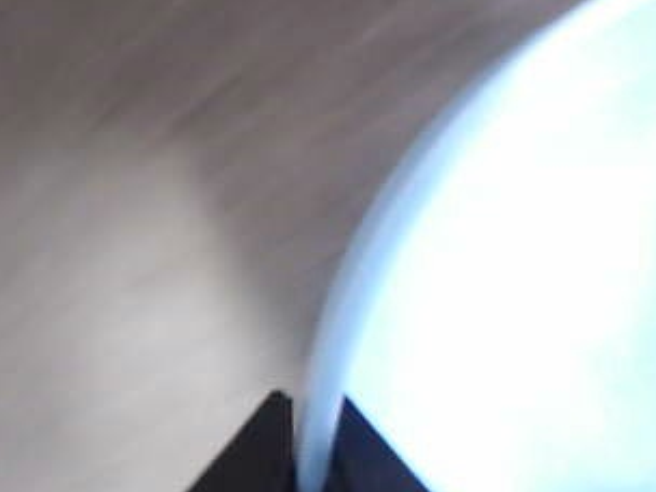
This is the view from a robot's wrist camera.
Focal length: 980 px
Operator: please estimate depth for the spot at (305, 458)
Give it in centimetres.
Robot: 10.4 cm
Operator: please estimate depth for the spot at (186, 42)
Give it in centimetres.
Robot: 16.5 cm
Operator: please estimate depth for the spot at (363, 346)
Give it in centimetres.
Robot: 14.2 cm
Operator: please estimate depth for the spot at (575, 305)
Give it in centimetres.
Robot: 16.5 cm
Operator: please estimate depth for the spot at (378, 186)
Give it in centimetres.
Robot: 18.0 cm
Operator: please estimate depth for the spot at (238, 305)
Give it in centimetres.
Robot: 17.6 cm
